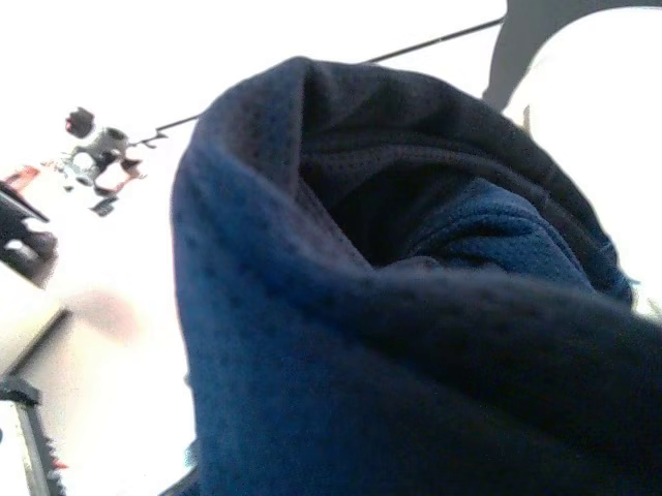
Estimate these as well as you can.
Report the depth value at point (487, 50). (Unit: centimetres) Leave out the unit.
143.2
